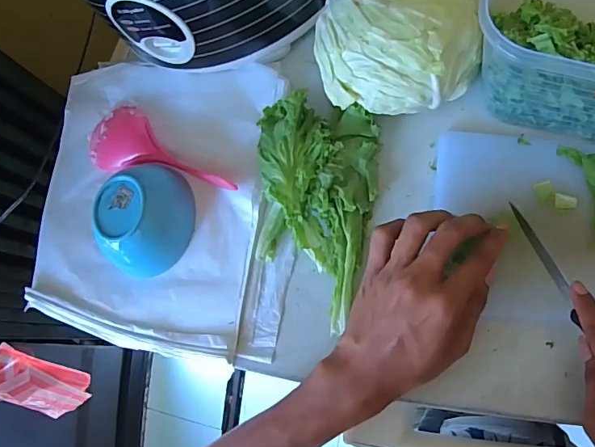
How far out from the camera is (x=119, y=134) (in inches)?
18.17

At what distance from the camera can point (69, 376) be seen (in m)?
0.993

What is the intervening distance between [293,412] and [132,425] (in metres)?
1.258

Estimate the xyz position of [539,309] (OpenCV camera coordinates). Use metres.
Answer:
(0.186, 0.067, 0.348)

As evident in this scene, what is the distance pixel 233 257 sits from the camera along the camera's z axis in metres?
0.419

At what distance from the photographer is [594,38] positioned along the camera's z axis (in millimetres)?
329

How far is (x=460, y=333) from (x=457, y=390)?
0.077 metres

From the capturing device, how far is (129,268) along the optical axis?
1.467 ft

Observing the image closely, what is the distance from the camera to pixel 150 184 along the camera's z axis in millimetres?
413

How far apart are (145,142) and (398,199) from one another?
0.790 feet

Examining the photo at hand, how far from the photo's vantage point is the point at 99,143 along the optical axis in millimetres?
469

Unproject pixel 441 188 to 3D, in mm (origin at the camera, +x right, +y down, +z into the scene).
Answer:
(112, -28, 380)

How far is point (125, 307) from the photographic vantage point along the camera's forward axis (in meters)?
0.442

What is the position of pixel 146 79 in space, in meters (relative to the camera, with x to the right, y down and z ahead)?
(-0.162, -0.146, 0.484)

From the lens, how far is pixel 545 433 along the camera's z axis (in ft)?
1.400
